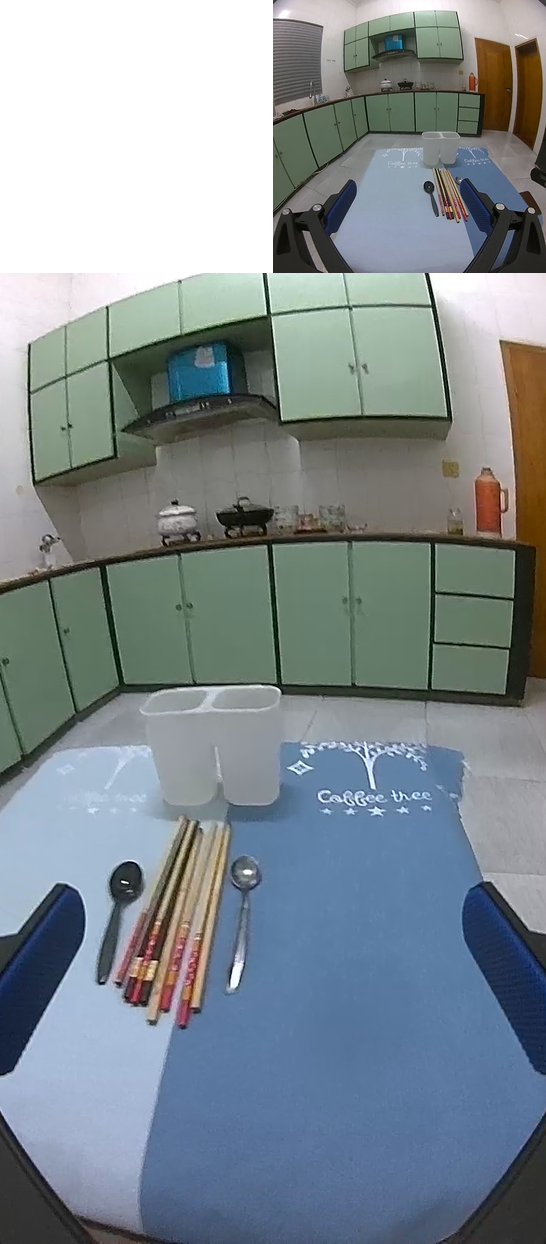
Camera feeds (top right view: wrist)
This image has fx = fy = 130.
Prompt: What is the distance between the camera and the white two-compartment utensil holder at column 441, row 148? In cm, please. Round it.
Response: Its depth is about 51 cm.

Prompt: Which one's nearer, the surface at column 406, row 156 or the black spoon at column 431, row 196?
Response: Closer: the black spoon at column 431, row 196

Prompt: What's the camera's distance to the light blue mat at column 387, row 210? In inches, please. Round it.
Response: It's 13 in away.

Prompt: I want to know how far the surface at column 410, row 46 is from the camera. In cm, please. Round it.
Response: 221 cm, roughly.

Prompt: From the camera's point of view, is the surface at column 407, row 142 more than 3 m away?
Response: no

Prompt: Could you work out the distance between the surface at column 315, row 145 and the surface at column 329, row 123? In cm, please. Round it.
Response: Best guess: 35 cm.

